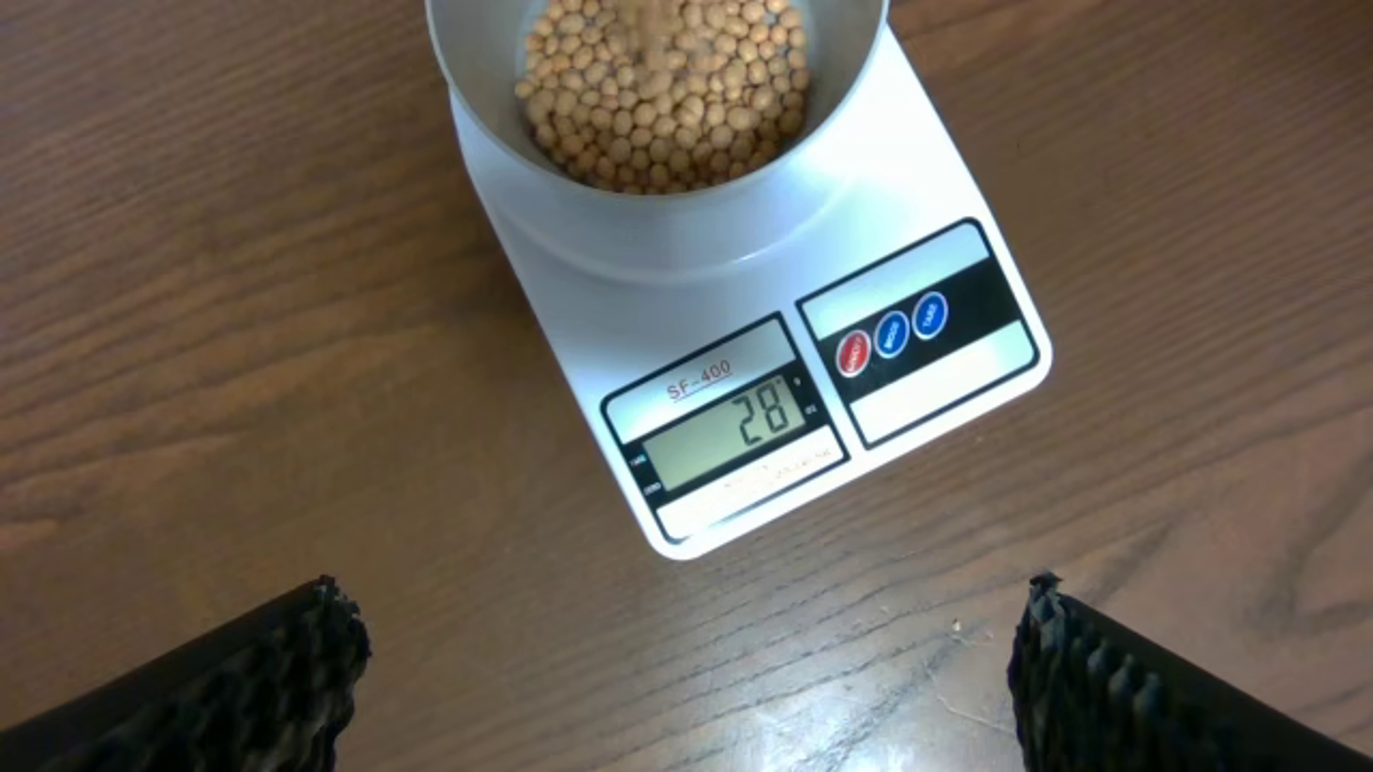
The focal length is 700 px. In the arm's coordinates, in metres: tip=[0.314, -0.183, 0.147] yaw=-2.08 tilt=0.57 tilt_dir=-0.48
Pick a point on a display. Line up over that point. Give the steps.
Display: pixel (756, 417)
Going straight down, the gripper lands at: (698, 535)
Offset right in the picture ≈ 0.019 m
Offset up in the picture ≈ 0.039 m
Picture right, in the arm's axes = (cos(yaw), sin(yaw)) = (cos(-2.08), sin(-2.08)) = (-0.487, -0.873)
Picture up, in the arm's axes = (-sin(yaw), cos(yaw)) = (0.873, -0.487)
Move = offset right × picture right + offset up × picture up = 0.019 × (-0.487, -0.873) + 0.039 × (0.873, -0.487) = (0.025, -0.036) m
Target = tip + move = (0.314, -0.183) + (0.025, -0.036) = (0.339, -0.219) m
Distance to move = √(0.025² + (-0.036)²) = 0.044 m
Lined up before the move (within 0.02 m)? 0.044 ≥ 0.02, so no
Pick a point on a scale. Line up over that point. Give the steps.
Scale: pixel (788, 331)
Going straight down, the gripper lands at: (698, 535)
Offset right in the picture ≈ 0.030 m
Offset up in the picture ≈ 0.068 m
Picture right, in the arm's axes = (cos(yaw), sin(yaw)) = (cos(-2.08), sin(-2.08)) = (-0.487, -0.873)
Picture up, in the arm's axes = (-sin(yaw), cos(yaw)) = (0.873, -0.487)
Move = offset right × picture right + offset up × picture up = 0.030 × (-0.487, -0.873) + 0.068 × (0.873, -0.487) = (0.045, -0.059) m
Target = tip + move = (0.314, -0.183) + (0.045, -0.059) = (0.359, -0.242) m
Distance to move = √(0.045² + (-0.059)²) = 0.074 m
Lined up before the move (within 0.02 m)? 0.074 ≥ 0.02, so no
